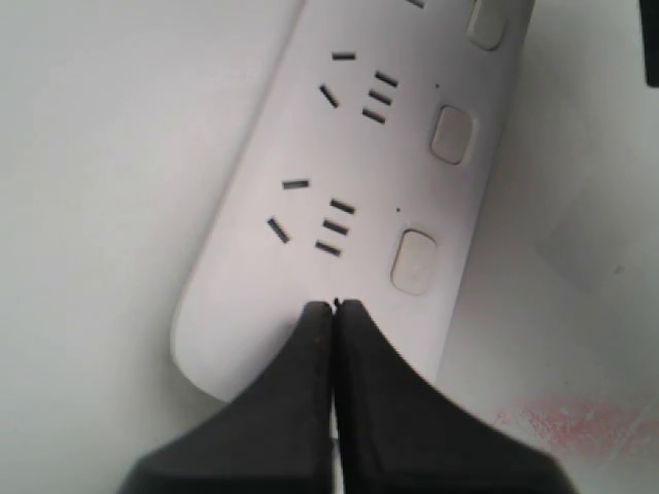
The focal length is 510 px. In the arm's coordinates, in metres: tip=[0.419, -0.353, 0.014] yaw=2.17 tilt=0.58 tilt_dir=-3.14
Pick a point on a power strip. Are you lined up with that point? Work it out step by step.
Power strip: at (242, 278)
Where the gripper would land: (290, 341)
Error right in the picture ≈ -0.019 m
Error up in the picture ≈ 0.019 m
Picture right, in the arm's axes = (cos(yaw), sin(yaw)) = (cos(2.17), sin(2.17)) = (-0.564, 0.826)
Picture up, in the arm's axes = (-sin(yaw), cos(yaw)) = (-0.826, -0.564)
Move = error right · picture right + error up · picture up = -0.019 · (-0.564, 0.826) + 0.019 · (-0.826, -0.564) = (-0.005, -0.026) m
Target = tip + move = (0.419, -0.353) + (-0.005, -0.026) = (0.414, -0.379) m
Length of the move = √((-0.005)² + (-0.026)²) = 0.026 m
Lined up (within 0.02 m)? 0.026 ≥ 0.02, so no
